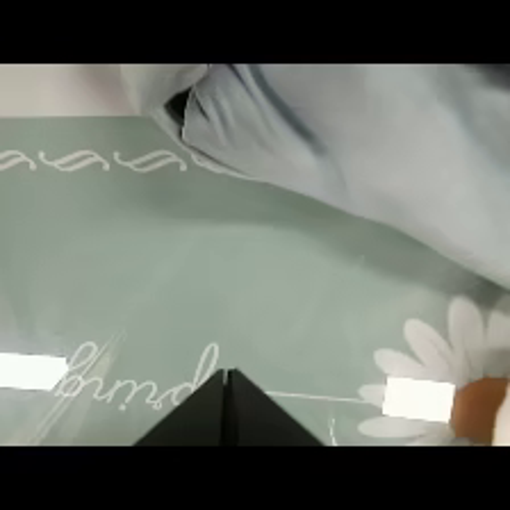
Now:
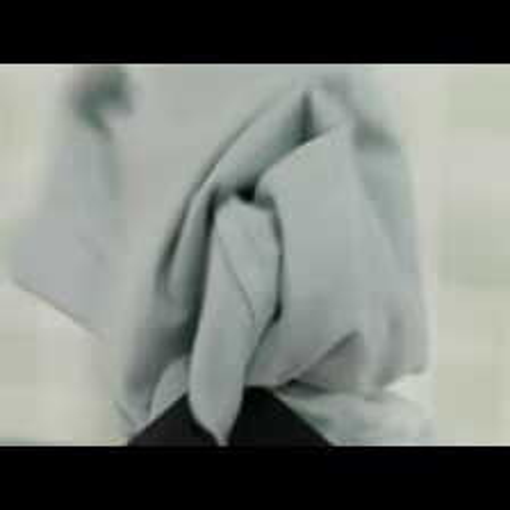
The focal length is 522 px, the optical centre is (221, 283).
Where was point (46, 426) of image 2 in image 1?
out of view
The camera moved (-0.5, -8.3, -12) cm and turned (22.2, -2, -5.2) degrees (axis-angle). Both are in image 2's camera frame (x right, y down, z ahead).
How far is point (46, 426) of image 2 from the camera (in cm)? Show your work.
In image 1: out of view, so can't triangulate
Depth ≈ 38.1 cm
